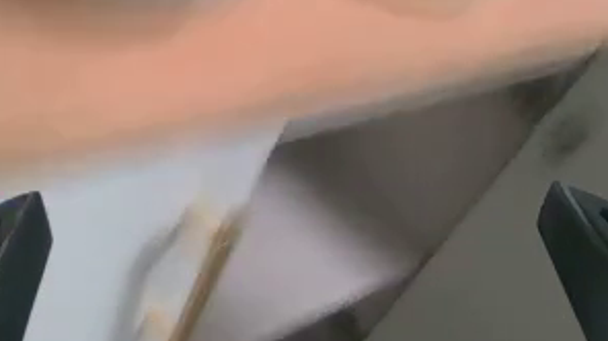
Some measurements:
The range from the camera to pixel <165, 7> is 24.3 centimeters.
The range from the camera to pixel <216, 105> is 21.6 centimeters.
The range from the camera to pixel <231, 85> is 22.7 centimeters.
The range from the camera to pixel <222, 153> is 26.2 centimeters.
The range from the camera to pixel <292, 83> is 24.4 centimeters.
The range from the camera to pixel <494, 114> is 65.9 centimeters.
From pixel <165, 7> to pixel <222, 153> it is 5.8 centimeters.
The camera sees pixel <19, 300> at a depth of 10.9 centimeters.
